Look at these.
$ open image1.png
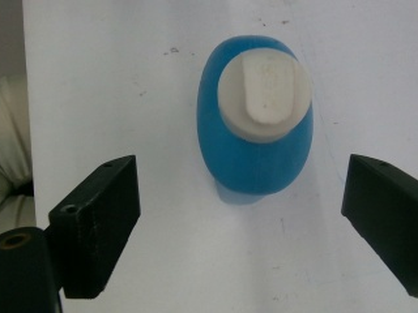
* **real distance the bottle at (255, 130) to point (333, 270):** 0.22 m
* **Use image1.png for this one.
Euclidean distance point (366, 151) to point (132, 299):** 0.27 m
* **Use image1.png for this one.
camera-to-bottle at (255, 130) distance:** 0.09 m
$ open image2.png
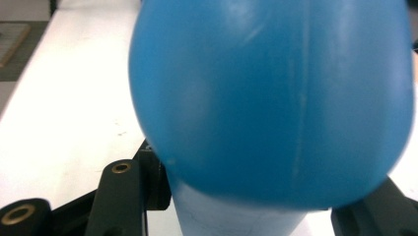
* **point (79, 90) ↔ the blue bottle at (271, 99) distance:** 0.25 m
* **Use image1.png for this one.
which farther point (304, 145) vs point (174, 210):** Point (174, 210)
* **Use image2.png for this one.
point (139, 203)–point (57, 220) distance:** 0.03 m
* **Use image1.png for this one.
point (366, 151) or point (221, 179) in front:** Point (221, 179)
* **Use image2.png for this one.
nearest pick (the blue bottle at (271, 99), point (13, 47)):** The blue bottle at (271, 99)
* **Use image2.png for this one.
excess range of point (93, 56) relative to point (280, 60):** 0.23 m
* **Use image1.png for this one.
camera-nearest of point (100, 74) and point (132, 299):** Point (132, 299)
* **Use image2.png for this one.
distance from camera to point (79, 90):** 0.24 m
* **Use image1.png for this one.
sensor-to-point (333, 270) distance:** 0.26 m
